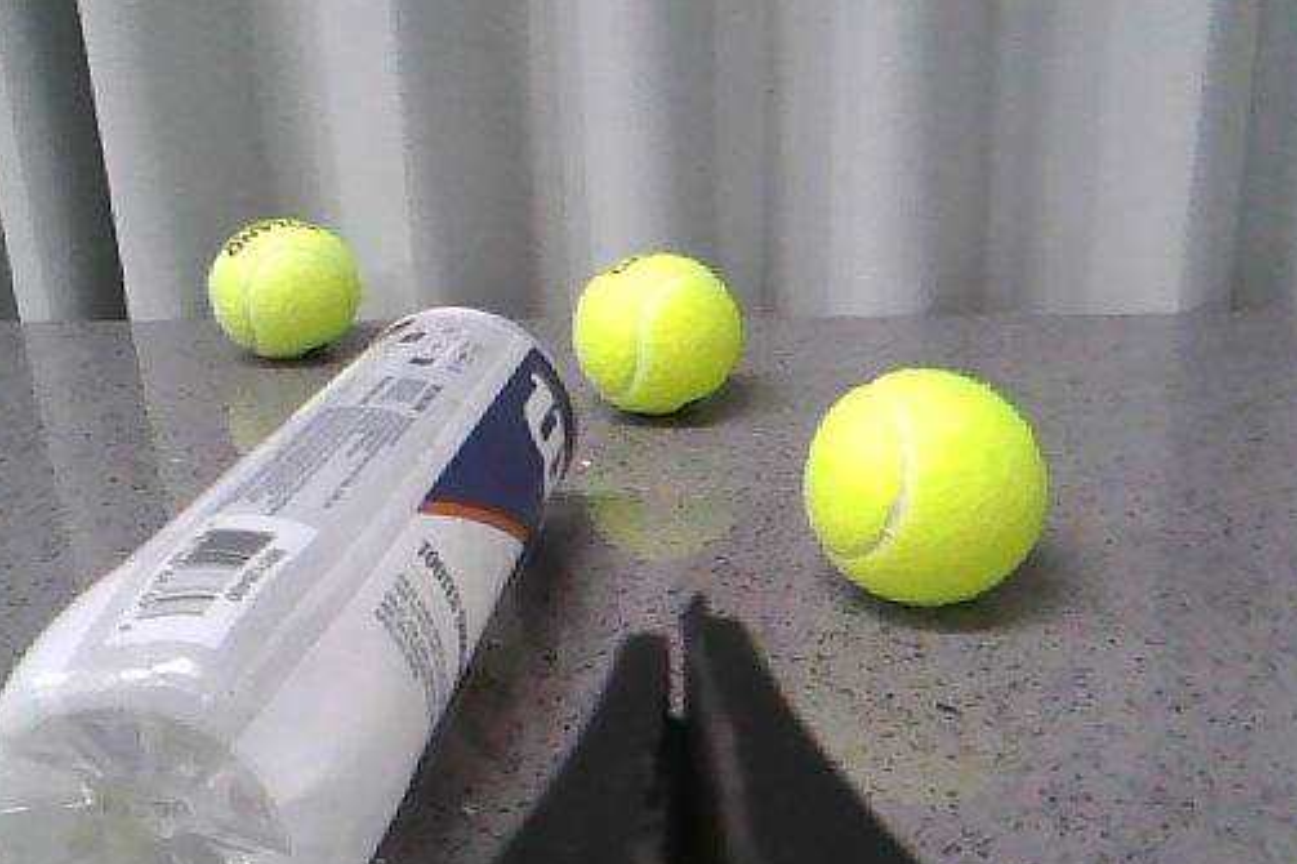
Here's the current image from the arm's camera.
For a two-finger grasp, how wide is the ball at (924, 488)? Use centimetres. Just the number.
6.6

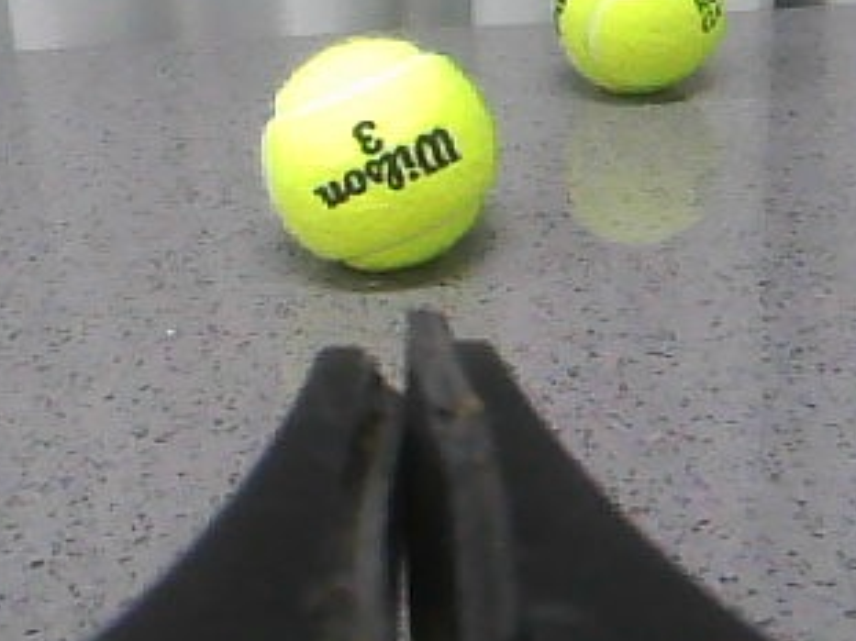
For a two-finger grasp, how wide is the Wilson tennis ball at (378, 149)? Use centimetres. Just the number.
6.6

